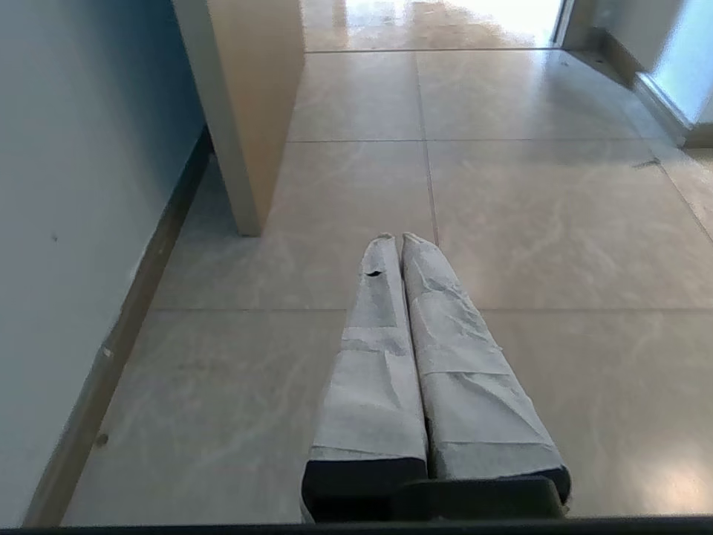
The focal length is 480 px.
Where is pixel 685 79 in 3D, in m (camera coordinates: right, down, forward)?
(0.890, -0.507, 1.308)

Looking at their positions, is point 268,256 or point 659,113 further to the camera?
point 659,113

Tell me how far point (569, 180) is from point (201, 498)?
1.094 m

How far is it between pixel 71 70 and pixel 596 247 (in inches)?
41.48

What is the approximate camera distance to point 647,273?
100.7 centimetres

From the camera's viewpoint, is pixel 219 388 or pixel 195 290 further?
pixel 195 290

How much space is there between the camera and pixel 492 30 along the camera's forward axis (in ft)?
6.339

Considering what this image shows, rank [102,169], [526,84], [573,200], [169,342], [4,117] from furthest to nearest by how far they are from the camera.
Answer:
1. [526,84]
2. [573,200]
3. [169,342]
4. [102,169]
5. [4,117]

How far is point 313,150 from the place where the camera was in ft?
4.478

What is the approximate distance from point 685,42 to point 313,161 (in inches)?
41.70

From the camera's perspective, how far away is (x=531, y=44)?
182.0cm

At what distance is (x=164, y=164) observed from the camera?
1.093 m

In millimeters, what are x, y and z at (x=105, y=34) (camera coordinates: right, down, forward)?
(-437, -405, 844)

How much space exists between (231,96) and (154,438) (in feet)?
1.986

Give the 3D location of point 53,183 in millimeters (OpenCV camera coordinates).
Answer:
(-444, -122, 709)

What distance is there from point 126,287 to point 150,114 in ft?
1.219

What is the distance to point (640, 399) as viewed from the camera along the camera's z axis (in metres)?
0.811

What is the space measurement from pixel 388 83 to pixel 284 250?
0.840 meters

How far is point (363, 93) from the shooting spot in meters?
1.588

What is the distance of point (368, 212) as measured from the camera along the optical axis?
1.171m

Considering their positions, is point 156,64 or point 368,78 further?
point 368,78

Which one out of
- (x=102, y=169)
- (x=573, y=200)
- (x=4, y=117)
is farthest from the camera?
(x=573, y=200)

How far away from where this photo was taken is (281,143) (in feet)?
4.352
